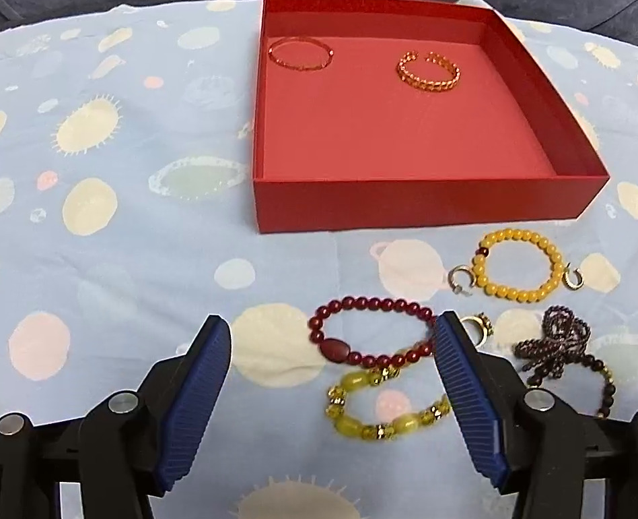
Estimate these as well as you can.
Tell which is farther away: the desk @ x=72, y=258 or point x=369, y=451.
The desk @ x=72, y=258

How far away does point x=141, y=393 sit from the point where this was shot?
0.085 meters

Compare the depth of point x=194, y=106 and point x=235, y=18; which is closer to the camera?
Point x=194, y=106

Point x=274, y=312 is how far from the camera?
0.232 meters

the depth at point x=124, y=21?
0.390 meters

